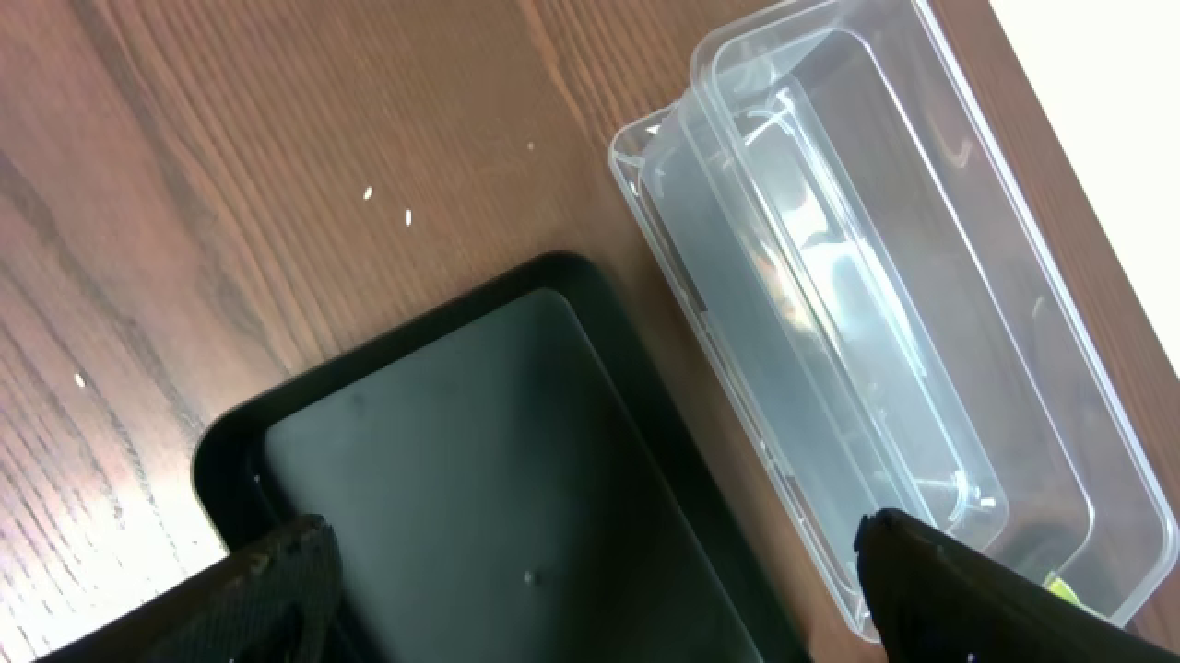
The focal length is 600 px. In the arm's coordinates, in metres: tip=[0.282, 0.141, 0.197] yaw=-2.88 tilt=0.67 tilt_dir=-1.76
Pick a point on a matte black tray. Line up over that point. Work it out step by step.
Matte black tray: at (482, 442)
Spot straight below the gripper: (450, 456)
Offset right in the picture ~ 0.015 m
Offset up in the picture ~ 0.006 m
Picture right, in the arm's axes = (cos(yaw), sin(yaw)) = (cos(-2.88), sin(-2.88)) = (-0.966, -0.259)
Picture up, in the arm's axes = (-sin(yaw), cos(yaw)) = (0.259, -0.966)
Move = offset right * picture right + offset up * picture up = 0.015 * (-0.966, -0.259) + 0.006 * (0.259, -0.966) = (-0.013, -0.010) m
Goal = tip + move = (0.282, 0.141) + (-0.013, -0.010) = (0.269, 0.131) m
Distance to move = sqrt((-0.013)**2 + (-0.010)**2) = 0.016 m
Lined up to begin with (within 0.02 m)? 0.016 < 0.02, so yes
